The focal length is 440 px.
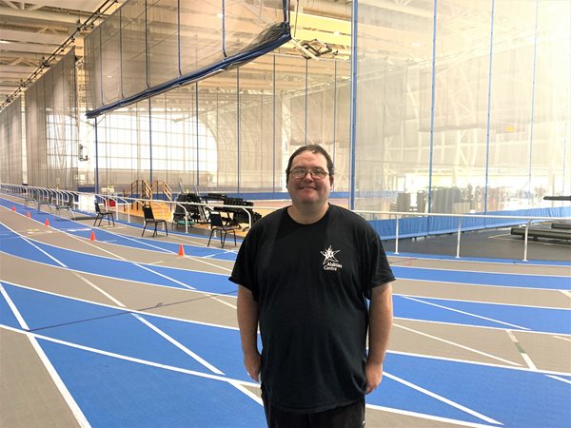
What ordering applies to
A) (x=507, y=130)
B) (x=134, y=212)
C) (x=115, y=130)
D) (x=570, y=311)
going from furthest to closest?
(x=115, y=130)
(x=134, y=212)
(x=507, y=130)
(x=570, y=311)

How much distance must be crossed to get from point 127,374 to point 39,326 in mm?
2019

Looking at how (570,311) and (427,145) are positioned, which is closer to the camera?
(570,311)

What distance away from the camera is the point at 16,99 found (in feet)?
150

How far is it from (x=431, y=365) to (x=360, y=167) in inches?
330

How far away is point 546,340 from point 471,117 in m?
11.0

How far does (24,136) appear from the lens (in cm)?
4466

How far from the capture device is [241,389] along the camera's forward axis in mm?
3695

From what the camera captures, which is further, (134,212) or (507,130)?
(134,212)

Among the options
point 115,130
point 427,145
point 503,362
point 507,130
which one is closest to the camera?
point 503,362

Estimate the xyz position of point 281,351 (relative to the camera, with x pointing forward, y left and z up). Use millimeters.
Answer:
(1864, 18, -580)

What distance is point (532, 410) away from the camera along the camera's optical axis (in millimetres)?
3385

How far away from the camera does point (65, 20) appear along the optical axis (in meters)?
25.3

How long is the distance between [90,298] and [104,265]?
257 cm

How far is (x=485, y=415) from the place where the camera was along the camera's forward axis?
331 centimetres

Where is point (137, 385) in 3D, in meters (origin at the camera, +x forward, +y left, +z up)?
(3.78, 1.27, -1.47)

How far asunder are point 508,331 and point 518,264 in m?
4.61

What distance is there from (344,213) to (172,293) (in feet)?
17.8

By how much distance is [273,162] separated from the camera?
3002 centimetres

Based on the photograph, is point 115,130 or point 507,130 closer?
point 507,130

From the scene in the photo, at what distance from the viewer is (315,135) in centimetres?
3222

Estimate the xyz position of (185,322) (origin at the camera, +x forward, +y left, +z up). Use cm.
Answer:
(542, 123, -134)

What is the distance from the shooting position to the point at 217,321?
18.1ft
